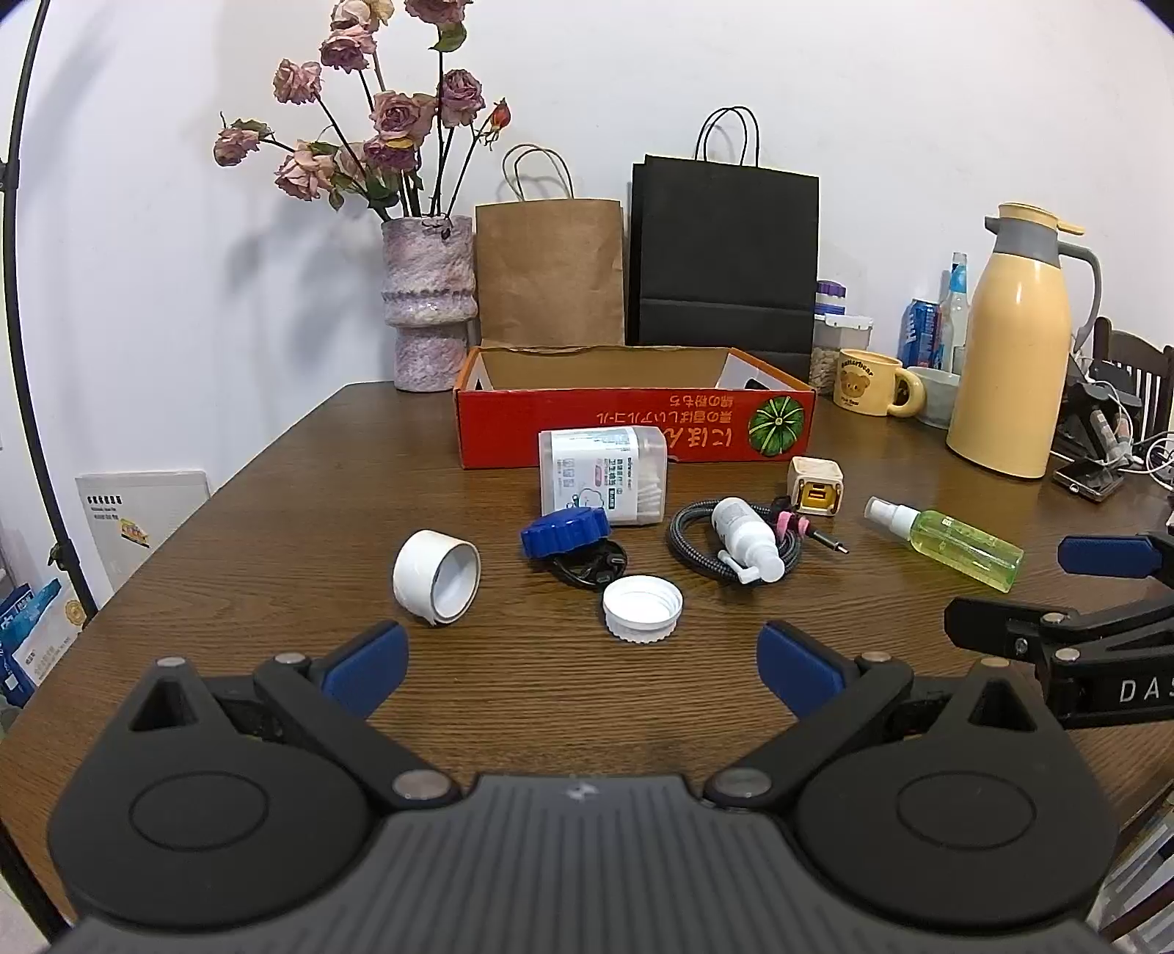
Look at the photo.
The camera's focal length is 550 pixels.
In image coordinates, is the cream charger cube near column 815, row 485 located right or left of the open red cardboard box near column 526, row 410?
Right.
Does the white cap near column 643, row 607 come in narrower than 2.3 centimetres?
No.
Which way, closer to the camera or farther from it, must the white cap near column 643, row 607 be carried to arrive at the black paper bag near column 723, row 257?
Farther.
To end up at the brown paper bag near column 551, row 272, should the cream charger cube near column 815, row 485 be nudged left or right?
Left.
In the photo, is the black paper bag near column 723, row 257 further right or further left than the green spray bottle near column 947, row 541?
Left.
To get to the black paper bag near column 723, row 257 in this view, which way must the white tape roll near column 435, row 577 slide, left or right?
Right.
Would you say the black paper bag near column 723, row 257 is farther from the viewer than the green spray bottle near column 947, row 541, or closer to the viewer?
Farther.
